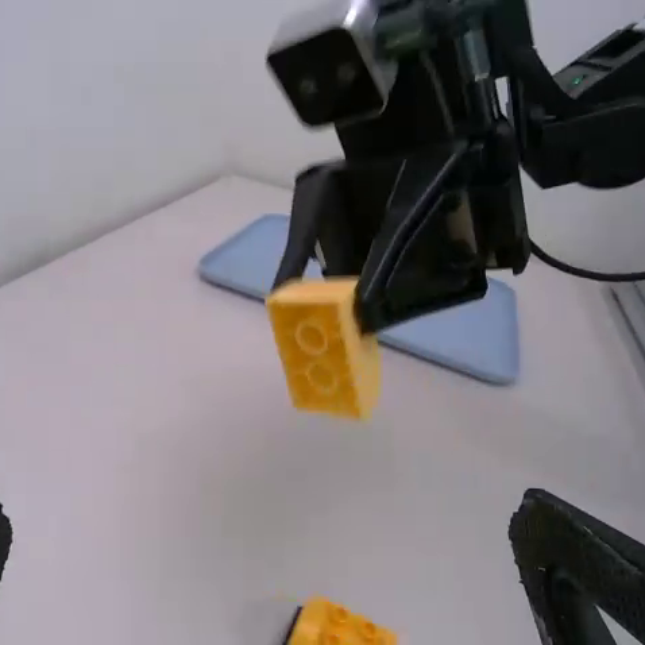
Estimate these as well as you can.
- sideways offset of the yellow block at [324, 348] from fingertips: right 2 centimeters
